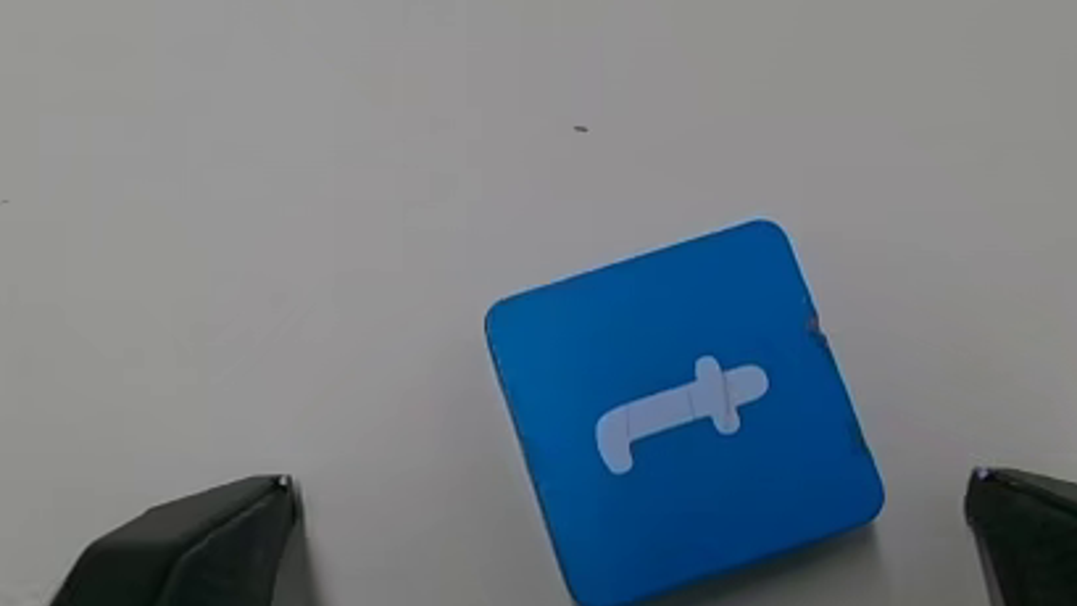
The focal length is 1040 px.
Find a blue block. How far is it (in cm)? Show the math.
Location: (688, 430)
Opposite edges: (632, 258), (735, 568)
Size in the image = √((735 - 632)² + (568 - 258)²) = 327 px
Real size ≈ 3.2 cm
Depth = focal length × real size / size in the image = 1040 × 3.2 / 327 = 10.2 cm
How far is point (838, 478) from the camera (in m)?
0.099
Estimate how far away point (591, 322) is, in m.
0.103
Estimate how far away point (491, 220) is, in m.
0.117
